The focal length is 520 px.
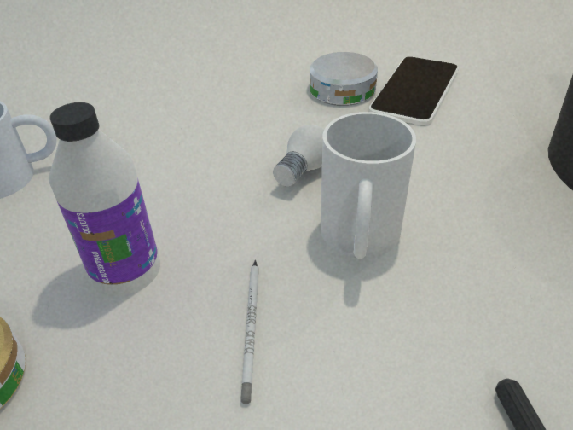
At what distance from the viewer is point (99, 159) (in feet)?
1.184

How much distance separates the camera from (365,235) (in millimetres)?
393

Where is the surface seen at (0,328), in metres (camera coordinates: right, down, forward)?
(-0.207, 0.082, 0.369)

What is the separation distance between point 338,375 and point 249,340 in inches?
2.76

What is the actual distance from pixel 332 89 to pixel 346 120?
20.5 centimetres

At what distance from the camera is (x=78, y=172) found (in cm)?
35.8

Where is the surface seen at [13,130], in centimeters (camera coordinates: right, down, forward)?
(-28.0, -8.6, 52.4)

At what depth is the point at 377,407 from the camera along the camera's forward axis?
0.358 m

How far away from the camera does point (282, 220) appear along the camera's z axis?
0.499 m

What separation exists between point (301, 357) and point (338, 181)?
139 millimetres

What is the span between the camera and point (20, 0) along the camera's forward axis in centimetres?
98.1

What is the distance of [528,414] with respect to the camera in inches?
13.22

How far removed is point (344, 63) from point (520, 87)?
0.737ft

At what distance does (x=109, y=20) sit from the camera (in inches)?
35.05
